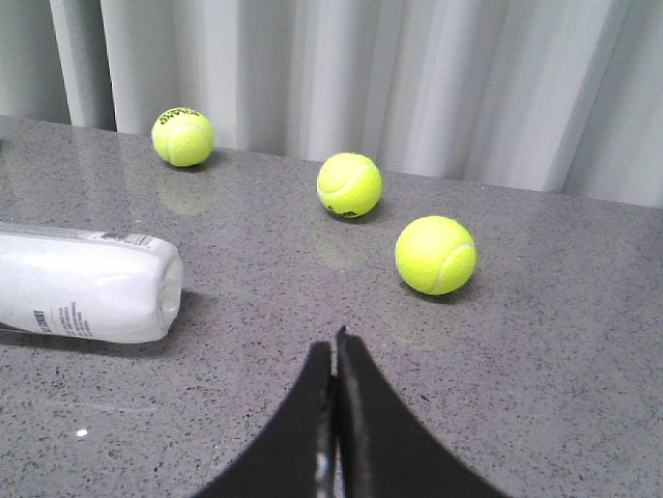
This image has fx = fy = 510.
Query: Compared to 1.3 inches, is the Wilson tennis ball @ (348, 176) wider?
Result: Yep.
